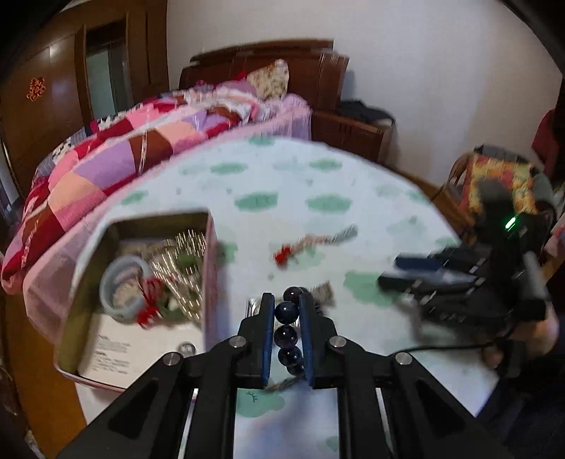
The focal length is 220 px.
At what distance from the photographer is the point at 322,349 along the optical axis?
0.077 meters

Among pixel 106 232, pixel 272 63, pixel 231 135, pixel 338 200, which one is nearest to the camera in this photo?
pixel 106 232

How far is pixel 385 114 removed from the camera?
1275mm

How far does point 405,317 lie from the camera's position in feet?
0.627

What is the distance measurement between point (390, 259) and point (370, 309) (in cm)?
7.8

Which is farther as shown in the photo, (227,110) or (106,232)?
(227,110)

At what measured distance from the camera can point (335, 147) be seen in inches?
55.89

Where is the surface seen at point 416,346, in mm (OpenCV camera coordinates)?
(128, 101, 166)

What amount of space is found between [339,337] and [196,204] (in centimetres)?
30.1

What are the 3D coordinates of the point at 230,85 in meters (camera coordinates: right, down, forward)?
(-0.395, -1.155, 1.244)

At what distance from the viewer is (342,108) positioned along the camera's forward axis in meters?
1.344

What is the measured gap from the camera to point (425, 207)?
1.034 feet

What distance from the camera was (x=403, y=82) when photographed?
3.644 ft

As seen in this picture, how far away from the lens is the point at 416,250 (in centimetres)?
25.5

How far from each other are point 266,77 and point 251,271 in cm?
170.2

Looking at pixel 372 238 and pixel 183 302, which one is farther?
pixel 372 238

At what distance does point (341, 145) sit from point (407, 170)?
659 mm
